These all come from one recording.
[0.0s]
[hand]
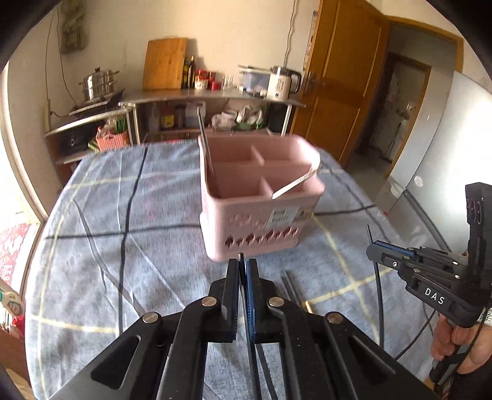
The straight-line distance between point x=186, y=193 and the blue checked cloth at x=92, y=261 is 21 centimetres.
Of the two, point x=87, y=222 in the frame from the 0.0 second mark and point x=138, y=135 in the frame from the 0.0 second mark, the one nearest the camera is point x=87, y=222 in the frame from the 0.0 second mark.
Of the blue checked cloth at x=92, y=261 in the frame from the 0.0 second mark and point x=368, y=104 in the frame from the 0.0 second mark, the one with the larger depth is point x=368, y=104 in the frame from the 0.0 second mark.
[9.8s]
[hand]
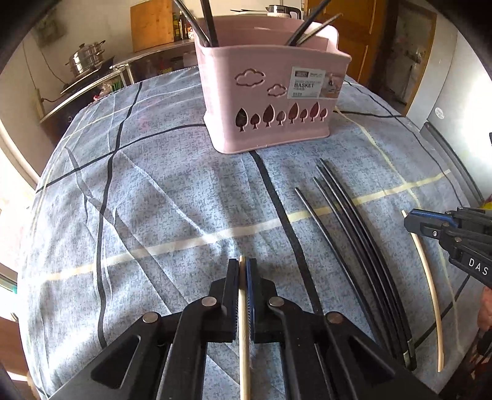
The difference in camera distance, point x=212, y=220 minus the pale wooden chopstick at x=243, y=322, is 4 centimetres.
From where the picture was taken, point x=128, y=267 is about 13 centimetres away.
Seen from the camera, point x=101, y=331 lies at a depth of 10 centimetres.
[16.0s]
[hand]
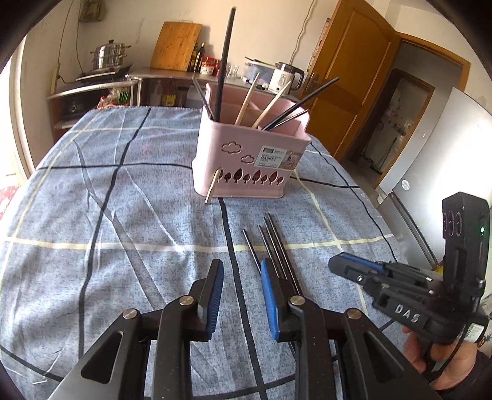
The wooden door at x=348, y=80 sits 109 centimetres from the camera.
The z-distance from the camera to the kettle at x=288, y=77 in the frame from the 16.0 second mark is 99 centimetres.
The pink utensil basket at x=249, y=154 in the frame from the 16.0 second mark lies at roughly 24 centimetres from the camera.
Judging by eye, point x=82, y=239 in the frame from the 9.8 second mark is 14 centimetres from the camera.
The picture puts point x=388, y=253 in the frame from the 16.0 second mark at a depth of 30 centimetres.
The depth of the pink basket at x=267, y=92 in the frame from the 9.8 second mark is 14 centimetres.
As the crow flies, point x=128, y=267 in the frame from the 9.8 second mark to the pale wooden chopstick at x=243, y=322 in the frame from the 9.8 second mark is 10 centimetres.
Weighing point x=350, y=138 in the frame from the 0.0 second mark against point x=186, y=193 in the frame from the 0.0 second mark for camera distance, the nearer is point x=186, y=193 in the frame from the 0.0 second mark.
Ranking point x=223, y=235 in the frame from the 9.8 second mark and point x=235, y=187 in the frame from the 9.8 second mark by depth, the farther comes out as point x=235, y=187 in the frame from the 9.8 second mark.
